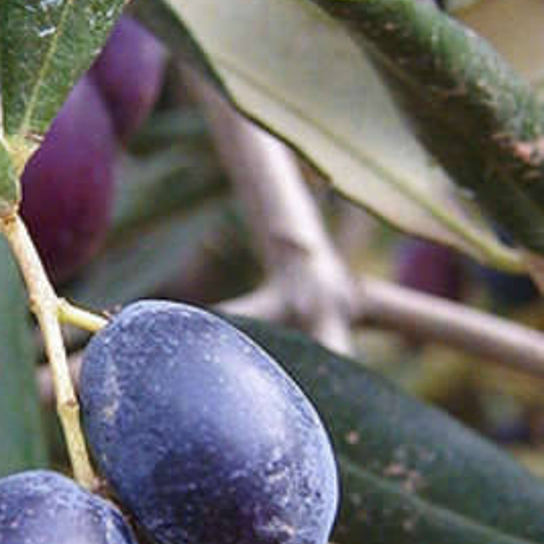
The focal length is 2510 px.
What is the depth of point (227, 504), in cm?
16.5
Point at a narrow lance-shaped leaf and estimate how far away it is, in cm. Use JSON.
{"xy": [304, 94], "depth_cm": 22.1}
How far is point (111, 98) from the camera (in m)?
0.28
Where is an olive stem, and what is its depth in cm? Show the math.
Position in the image: (51, 347)
Endpoints: (17, 216), (90, 490)
Span in the image = sqrt((90 - 17)^2 + (490 - 216)^2) = 284 px
Real span: about 1.9 cm
Distance from the camera = focal length * real span / span in the image = 2510 * 1.9 / 284 = 16.8 cm
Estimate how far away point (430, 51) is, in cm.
19.5
